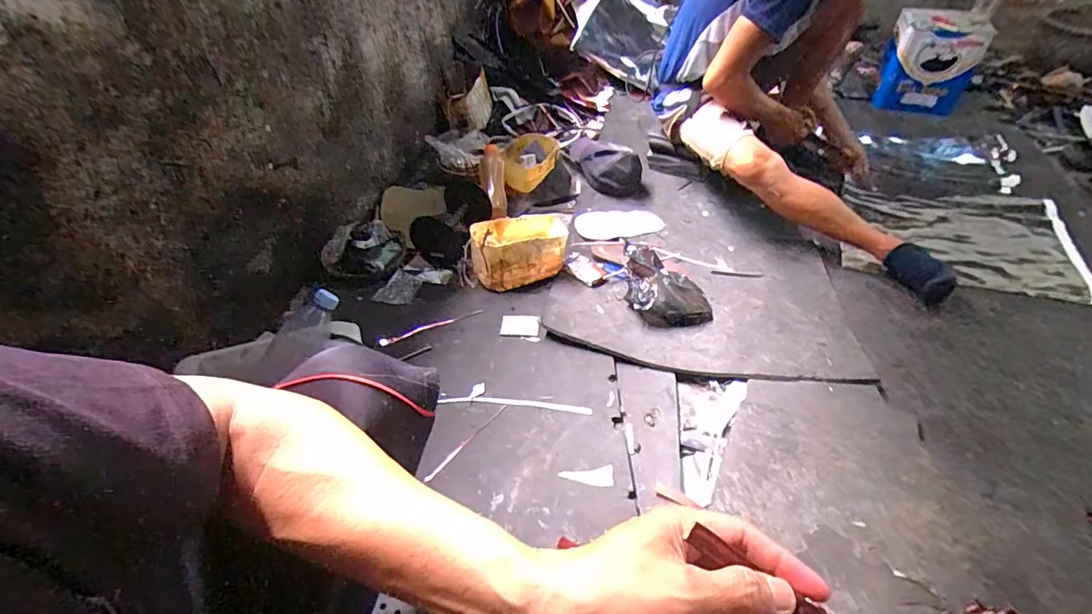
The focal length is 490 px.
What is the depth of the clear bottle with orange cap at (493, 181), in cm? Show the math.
Opposite edges: (490, 143), (495, 219)
Actual size: about 19.7 cm
Size in the image = sqrt((495 - 490)^2 + (219 - 143)^2) = 76 px
Distance from the camera = focal length * actual size / size in the image = 490 * 19.7 / 76 = 127.0 cm
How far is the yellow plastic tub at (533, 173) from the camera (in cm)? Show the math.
Opposite edges: (527, 133), (527, 193)
Actual size: about 16.9 cm
Size in the image = 193 - 133 = 60 px
Distance from the camera = focal length * actual size / size in the image = 490 * 16.9 / 60 = 138.0 cm
